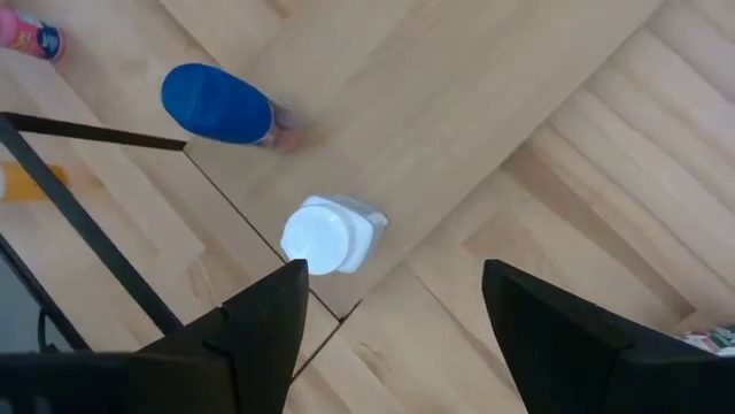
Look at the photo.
**Question:** find the forward offset of the white bottle at [335, 225] from the fingertips along the gripper's pointing direction
Tell me briefly.
**Answer:** Approximately 9.3 cm.

**Question:** aim check on the white bottle at [335, 225], tolerance 2 cm
(yes/no)
**Answer:** No.

